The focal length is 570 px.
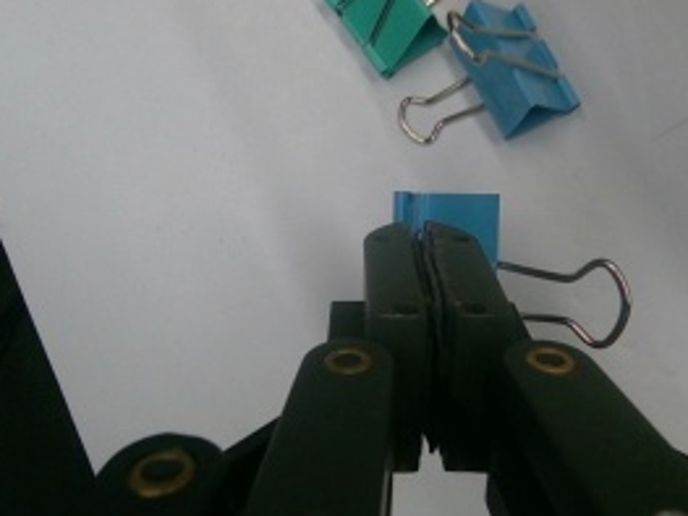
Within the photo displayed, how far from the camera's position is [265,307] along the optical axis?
18.8 cm

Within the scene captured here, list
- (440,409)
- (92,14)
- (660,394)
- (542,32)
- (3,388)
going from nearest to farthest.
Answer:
1. (440,409)
2. (660,394)
3. (542,32)
4. (92,14)
5. (3,388)

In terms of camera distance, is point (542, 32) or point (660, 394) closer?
point (660, 394)

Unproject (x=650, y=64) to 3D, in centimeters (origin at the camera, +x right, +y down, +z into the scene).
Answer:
(10.5, -6.7, 19.0)

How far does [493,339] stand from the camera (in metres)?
0.080

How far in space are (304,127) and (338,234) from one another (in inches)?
1.59

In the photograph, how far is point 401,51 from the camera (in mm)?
184

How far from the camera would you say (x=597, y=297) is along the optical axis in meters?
0.177

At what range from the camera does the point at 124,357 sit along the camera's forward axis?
7.47 inches

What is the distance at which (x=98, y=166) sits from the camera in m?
0.204

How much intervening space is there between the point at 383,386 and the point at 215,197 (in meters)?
0.141

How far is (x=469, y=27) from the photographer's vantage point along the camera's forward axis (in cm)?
18.0

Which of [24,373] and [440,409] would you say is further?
[24,373]

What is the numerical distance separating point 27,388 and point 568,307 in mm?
225

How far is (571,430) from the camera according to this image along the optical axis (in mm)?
61

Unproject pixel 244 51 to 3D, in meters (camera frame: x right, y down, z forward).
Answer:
(-0.036, -0.075, 0.207)

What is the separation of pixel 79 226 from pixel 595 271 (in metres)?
0.174

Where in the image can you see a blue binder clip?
[453,218]
